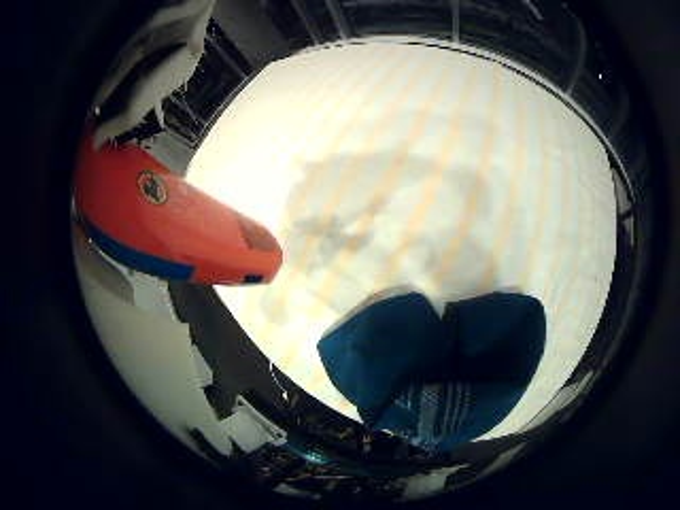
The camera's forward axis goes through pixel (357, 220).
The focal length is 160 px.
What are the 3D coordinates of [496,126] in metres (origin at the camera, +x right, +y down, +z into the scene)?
(0.270, -0.165, 0.237)

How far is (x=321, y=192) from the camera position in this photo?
0.928ft

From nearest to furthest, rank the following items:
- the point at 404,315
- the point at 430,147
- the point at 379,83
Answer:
the point at 404,315
the point at 430,147
the point at 379,83

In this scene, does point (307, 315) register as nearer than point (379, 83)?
Yes

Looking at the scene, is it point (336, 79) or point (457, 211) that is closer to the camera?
point (457, 211)

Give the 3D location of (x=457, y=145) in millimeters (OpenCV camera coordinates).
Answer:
(169, -111, 245)

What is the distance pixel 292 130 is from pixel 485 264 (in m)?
0.49

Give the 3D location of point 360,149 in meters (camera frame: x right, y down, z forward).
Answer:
(-0.002, -0.110, 0.291)

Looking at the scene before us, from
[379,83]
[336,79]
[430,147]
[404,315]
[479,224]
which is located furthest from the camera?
[336,79]

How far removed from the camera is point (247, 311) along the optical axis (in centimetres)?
25.7

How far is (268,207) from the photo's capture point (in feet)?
1.02

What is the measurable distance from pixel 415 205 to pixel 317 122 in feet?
1.00

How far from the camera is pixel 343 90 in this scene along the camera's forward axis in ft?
1.24

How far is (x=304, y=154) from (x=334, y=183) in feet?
0.38

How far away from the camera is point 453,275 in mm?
189

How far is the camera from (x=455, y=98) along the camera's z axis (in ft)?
0.92

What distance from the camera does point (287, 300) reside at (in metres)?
0.24

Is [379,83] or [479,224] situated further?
[379,83]

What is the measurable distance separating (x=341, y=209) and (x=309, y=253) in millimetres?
91

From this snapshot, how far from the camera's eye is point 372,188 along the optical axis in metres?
0.26

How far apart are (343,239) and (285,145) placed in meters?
0.28

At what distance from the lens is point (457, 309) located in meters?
0.15

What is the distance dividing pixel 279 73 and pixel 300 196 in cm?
81.4
